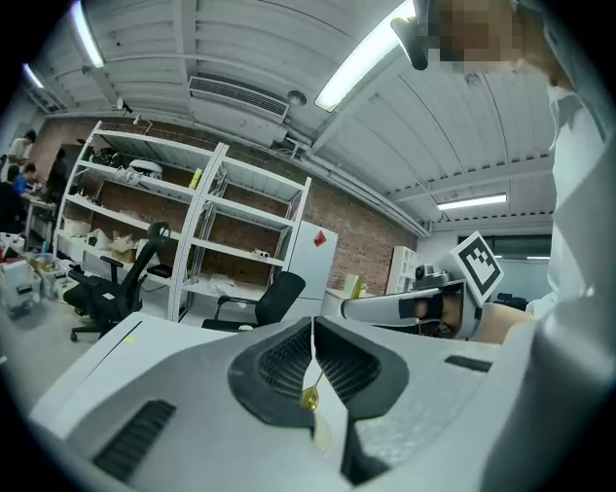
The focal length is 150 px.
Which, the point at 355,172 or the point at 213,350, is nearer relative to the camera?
the point at 213,350

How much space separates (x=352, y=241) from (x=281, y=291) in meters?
2.041

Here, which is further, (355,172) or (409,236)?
(409,236)

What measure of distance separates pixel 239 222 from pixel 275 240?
22.40 inches

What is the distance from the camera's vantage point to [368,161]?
2184 mm

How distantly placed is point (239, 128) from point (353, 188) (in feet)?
6.560

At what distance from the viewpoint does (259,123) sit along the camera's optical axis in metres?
1.480

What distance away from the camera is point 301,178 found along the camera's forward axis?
90.53 inches

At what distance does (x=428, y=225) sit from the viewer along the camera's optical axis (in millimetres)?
3371

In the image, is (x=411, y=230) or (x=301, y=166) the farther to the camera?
(x=411, y=230)

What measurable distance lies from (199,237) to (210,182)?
30.79 inches

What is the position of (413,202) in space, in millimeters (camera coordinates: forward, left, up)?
(2857, -2398, 991)

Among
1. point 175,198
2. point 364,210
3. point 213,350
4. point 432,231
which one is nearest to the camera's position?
point 213,350

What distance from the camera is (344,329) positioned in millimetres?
83

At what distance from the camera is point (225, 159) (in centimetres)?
124.0

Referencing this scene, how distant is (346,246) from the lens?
2.682m

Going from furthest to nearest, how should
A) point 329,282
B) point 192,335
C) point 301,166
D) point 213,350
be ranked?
1. point 329,282
2. point 301,166
3. point 192,335
4. point 213,350

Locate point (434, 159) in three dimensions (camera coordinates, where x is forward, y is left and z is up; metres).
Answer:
(1.579, -1.876, 1.283)

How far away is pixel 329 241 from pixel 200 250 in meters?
1.621

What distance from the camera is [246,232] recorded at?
1941mm

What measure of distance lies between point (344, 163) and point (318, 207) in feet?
3.168

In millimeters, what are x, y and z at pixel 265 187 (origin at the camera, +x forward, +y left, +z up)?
(1771, 550, 756)

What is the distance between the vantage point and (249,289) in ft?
5.334
